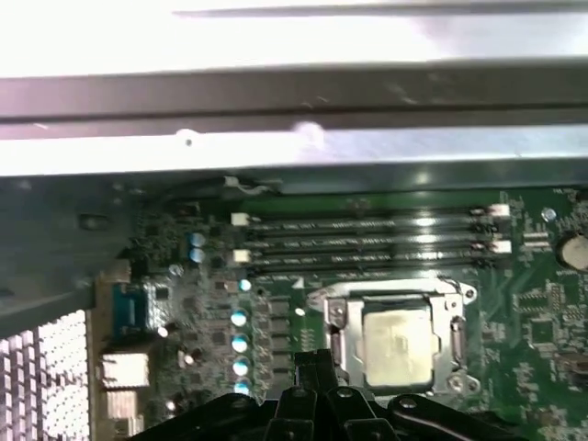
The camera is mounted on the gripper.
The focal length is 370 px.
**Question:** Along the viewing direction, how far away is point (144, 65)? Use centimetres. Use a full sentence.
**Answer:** Point (144, 65) has a depth from the camera of 6.8 cm.

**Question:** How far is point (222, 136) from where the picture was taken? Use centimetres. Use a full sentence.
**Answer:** The estimated depth of point (222, 136) from the camera is 6.9 cm.

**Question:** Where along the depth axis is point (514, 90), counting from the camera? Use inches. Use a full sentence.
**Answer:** In this image, the depth of point (514, 90) is roughly 2.8 in.

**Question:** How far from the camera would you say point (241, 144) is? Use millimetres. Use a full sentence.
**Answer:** From the viewpoint of this photo, point (241, 144) is 70 mm away.

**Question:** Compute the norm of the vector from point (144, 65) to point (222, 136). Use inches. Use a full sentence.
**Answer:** The vector from point (144, 65) to point (222, 136) has a length of 0.8 in.

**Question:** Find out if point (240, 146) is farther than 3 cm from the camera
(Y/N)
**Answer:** Y

